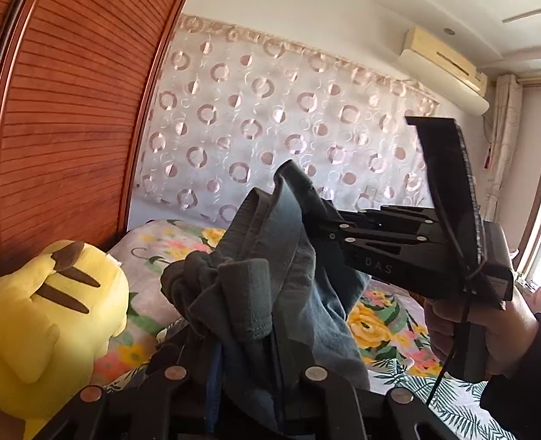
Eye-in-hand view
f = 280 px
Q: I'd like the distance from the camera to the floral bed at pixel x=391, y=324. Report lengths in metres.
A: 1.05 metres
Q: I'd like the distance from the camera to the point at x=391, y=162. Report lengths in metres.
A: 1.93 metres
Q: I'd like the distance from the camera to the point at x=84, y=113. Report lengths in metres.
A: 0.57 metres
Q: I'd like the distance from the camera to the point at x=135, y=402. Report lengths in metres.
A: 0.06 metres
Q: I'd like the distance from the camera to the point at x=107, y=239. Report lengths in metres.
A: 0.94 metres
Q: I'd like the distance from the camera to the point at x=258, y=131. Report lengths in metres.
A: 1.86 metres
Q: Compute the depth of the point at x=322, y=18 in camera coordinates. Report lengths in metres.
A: 1.66 metres
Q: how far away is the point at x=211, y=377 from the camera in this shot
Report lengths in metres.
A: 0.07 metres
